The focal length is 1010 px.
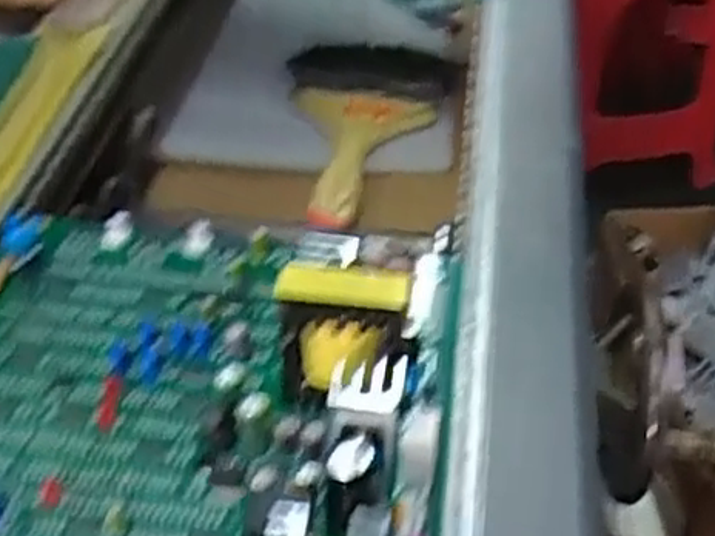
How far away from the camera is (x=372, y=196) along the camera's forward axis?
635 mm

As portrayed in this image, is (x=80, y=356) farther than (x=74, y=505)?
Yes

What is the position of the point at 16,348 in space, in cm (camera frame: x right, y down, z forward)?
(-12.3, 2.9, 37.2)

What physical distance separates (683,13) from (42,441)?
67.95 inches

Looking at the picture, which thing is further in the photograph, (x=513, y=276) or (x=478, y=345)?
(x=513, y=276)

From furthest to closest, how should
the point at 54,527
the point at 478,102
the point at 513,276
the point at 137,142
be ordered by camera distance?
1. the point at 137,142
2. the point at 478,102
3. the point at 513,276
4. the point at 54,527

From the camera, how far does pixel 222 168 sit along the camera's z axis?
0.638 meters

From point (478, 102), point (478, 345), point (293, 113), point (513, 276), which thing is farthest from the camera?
point (293, 113)

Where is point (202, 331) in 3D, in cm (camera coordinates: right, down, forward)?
(-5.6, 2.3, 37.0)

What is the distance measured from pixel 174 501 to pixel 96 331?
0.279 ft

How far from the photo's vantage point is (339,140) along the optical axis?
63.8cm

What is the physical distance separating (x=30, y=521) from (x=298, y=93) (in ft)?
1.363

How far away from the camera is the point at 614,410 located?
43.0 centimetres

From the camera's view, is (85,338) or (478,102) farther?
(478,102)

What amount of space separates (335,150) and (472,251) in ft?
0.787

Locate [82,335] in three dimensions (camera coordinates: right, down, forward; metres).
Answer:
(-0.101, 0.025, 0.378)

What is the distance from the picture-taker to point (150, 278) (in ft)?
1.316

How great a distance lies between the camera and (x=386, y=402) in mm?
307

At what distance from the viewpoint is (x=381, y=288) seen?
0.327 metres

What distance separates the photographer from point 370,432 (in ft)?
1.007

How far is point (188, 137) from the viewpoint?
65.7 cm

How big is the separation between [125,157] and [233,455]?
0.917ft

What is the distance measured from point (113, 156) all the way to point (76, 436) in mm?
247
